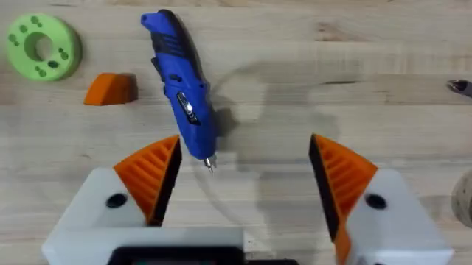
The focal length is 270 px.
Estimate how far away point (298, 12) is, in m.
0.38
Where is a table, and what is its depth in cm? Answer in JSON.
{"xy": [354, 59], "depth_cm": 38.9}
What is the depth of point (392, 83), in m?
0.40
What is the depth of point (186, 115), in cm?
34.9
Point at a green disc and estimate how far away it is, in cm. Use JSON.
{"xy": [43, 46], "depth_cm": 37.2}
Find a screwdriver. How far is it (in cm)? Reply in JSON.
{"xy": [183, 93], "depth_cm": 34.7}
